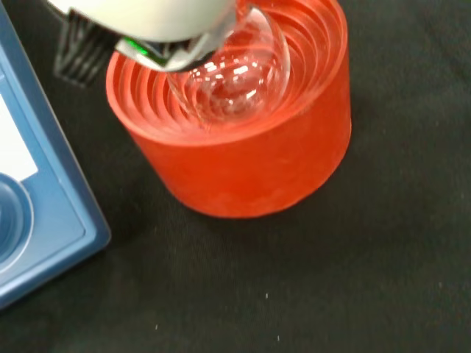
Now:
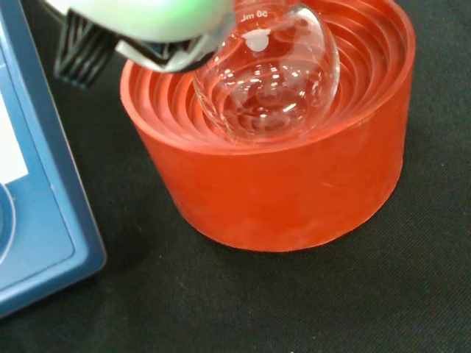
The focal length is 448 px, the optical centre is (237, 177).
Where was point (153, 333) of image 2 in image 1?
[156, 290]
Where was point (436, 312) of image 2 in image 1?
[377, 253]
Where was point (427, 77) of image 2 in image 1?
[373, 51]
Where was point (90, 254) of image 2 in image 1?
[98, 232]
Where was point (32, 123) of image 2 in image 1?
[35, 128]
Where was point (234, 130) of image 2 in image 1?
[206, 118]
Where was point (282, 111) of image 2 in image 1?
[246, 97]
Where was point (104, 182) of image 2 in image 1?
[101, 168]
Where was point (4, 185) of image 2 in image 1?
[19, 182]
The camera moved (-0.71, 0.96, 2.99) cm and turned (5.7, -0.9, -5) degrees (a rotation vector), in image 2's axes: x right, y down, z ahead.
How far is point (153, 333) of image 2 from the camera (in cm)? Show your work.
In image 1: (156, 290)
Lens distortion: small
Corrected for the turn = (156, 290) rotated by (-5.7, 0.9, 5) degrees = (149, 331)
Disparity in x = 149 - 153 = -4 px, too small to triangulate
Estimated depth ≈ 14.4 cm
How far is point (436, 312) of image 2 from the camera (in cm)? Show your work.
In image 1: (377, 253)
Lens distortion: small
Corrected for the turn = (377, 253) rotated by (-5.7, 0.9, 5) degrees = (379, 313)
Disparity in x = 379 - 436 = -57 px
Pixels from centre = 379 - 237 = 142 px
Depth = (focal length · move right - pixels from centre · move ahead) / disparity = (448 · (-0.71) - 142 · 2.99) / (-57) = (-318.08 - 424.58) / (-57) = -742.66 / (-57) = 13.0 cm
